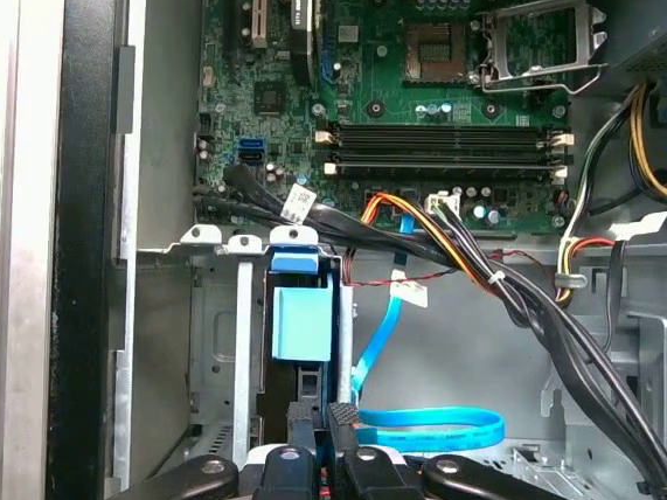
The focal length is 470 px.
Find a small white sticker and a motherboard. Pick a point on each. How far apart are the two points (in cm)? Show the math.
Small white sticker: at (411, 292), depth: about 26.0 cm
Motherboard: at (352, 83), depth: about 31.0 cm
Offset across the image: about 13.8 cm
Depth offset = 31.0 - 26.0 = 5.0 cm
Distance = sqrt(offset across the image^2 + depth offset^2) = sqrt(13.8^2 + 5.0^2) = 14.7 cm
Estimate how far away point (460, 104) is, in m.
0.30
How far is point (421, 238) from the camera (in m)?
0.26
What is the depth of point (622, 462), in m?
0.25
